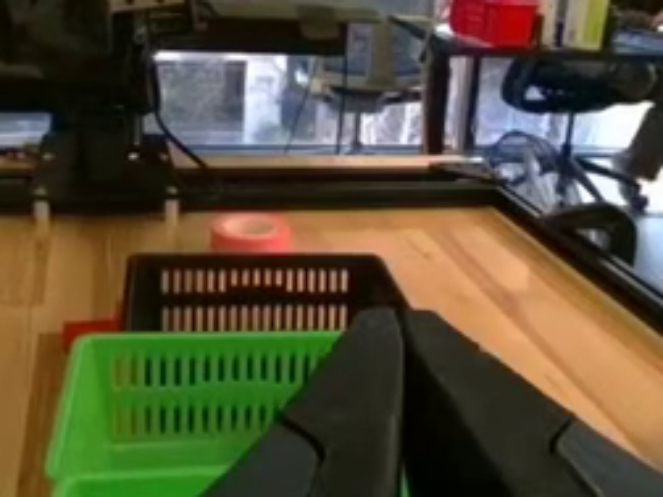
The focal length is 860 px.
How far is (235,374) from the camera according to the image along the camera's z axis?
42.7 cm

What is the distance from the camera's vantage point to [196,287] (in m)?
0.524

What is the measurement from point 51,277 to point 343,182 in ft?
1.088

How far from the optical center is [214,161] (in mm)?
870

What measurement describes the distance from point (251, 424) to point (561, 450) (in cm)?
37.7

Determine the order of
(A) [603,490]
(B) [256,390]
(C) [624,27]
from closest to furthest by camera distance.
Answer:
(A) [603,490] < (B) [256,390] < (C) [624,27]

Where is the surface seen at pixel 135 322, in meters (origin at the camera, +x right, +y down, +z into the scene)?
(-0.105, 0.039, 0.459)

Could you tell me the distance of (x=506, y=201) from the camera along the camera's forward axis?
820mm

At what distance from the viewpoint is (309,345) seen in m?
0.429

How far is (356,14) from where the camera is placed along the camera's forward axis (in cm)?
113.3

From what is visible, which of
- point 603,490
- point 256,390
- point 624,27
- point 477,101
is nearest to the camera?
point 603,490

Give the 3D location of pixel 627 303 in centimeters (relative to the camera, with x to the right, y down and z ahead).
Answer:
(21.9, 4.0, 63.4)

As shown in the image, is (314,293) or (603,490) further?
(314,293)

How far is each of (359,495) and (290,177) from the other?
0.788 metres

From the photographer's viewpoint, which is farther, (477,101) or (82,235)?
(477,101)

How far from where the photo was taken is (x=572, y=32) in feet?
8.165

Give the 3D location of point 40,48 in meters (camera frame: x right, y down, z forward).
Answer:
(-0.186, -0.128, 0.535)

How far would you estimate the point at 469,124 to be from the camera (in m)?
3.188

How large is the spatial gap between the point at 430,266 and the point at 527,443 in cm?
61.2

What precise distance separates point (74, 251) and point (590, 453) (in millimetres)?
624

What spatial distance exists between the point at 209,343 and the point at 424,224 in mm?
387

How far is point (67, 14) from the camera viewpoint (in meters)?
0.529

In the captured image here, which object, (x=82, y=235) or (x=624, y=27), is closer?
(x=82, y=235)
